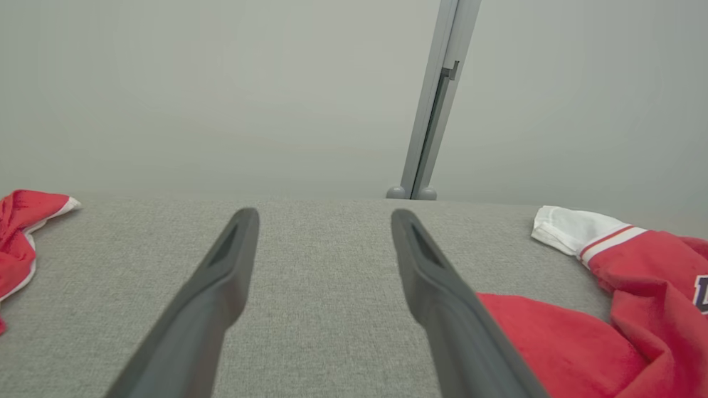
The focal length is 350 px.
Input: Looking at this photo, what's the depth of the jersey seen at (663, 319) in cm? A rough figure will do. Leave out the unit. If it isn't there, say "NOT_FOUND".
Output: 23
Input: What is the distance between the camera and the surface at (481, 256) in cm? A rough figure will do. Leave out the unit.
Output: 34
